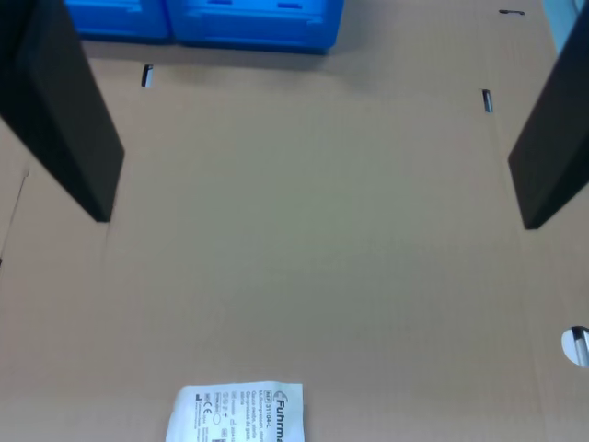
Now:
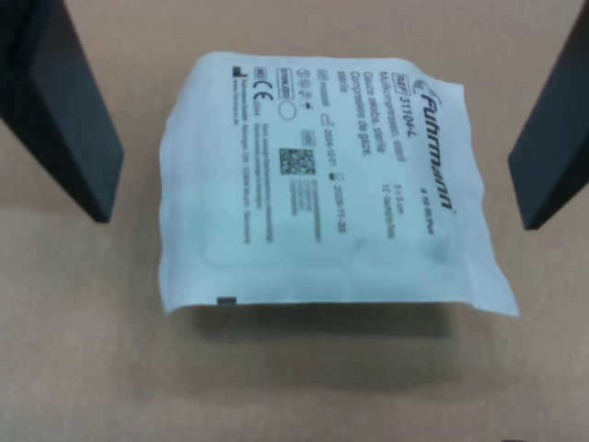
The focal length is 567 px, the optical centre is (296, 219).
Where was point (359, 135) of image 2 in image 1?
[245, 429]
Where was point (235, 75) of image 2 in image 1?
[196, 399]
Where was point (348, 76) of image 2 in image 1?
[245, 395]
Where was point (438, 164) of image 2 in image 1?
[280, 437]
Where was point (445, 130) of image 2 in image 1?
[288, 415]
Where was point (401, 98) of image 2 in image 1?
[266, 405]
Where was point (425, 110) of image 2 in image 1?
[278, 408]
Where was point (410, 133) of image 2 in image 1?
[268, 425]
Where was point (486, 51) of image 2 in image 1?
[331, 340]
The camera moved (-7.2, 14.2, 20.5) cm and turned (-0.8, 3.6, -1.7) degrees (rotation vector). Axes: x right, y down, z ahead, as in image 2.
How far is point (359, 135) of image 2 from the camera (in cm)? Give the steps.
In image 1: (245, 429)
Lens distortion: small
Without the rotation = (245, 429) rotated by (0.8, -3.6, 1.7) degrees = (203, 420)
Disparity in y = 420 - 135 = 285 px
Pixels from centre = 420 - 219 = 201 px
Depth = (focal length * move down - pixels from centre * move ahead) / disparity = (567 * 14.2 - 201 * 20.5) / 285 = (8051.4 - 4120.5) / 285 = 3930.9 / 285 = 13.8 cm
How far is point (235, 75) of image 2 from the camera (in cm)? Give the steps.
In image 1: (196, 399)
Lens distortion: small
Without the rotation = (196, 399) rotated by (0.8, -3.6, 1.7) degrees = (154, 389)
Disparity in y = 389 - 75 = 314 px
Pixels from centre = 389 - 219 = 170 px
Depth = (focal length * move down - pixels from centre * move ahead) / disparity = (567 * 14.2 - 170 * 20.5) / 314 = (8051.4 - 3485) / 314 = 4566.4 / 314 = 14.5 cm
